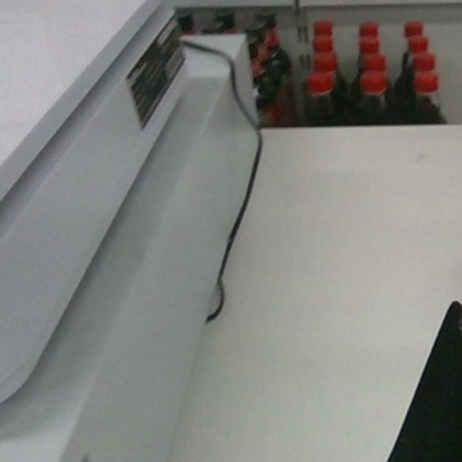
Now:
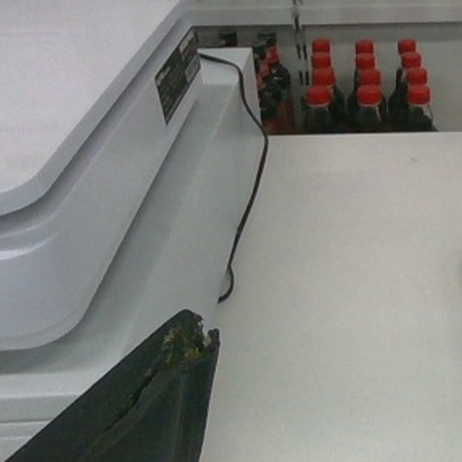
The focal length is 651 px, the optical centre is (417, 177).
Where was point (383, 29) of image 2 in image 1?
[389, 11]
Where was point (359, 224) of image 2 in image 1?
[363, 230]
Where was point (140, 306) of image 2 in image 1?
[106, 352]
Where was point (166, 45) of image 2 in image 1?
[141, 39]
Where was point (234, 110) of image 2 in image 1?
[224, 105]
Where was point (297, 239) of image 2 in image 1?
[295, 247]
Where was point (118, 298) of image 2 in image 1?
[79, 342]
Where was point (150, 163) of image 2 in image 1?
[122, 176]
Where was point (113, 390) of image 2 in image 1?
on the gripper
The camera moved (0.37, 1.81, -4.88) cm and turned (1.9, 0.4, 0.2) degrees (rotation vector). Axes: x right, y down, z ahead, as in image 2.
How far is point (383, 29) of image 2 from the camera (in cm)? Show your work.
In image 1: (389, 11)
Lens distortion: small
Corrected for the turn = (389, 11) rotated by (-1.9, -0.4, -0.2) degrees = (384, 34)
Parallax in y = 34 − 29 = 5 px, too small to triangulate
Depth by eye ≈ 108.4 cm
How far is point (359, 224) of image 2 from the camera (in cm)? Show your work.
In image 1: (363, 230)
Lens distortion: small
Corrected for the turn = (363, 230) rotated by (-1.9, -0.4, -0.2) degrees = (358, 252)
Parallax in y = 252 − 224 = 28 px
Pixels from centre = 252 − 177 = 75 px
Depth = (focal length × move down − pixels from centre × move ahead) / parallax = (651 × 1.81 − 75 × (-4.88)) / 28 = (1178.31 − (-366)) / 28 = 1544.31 / 28 = 55.2 cm
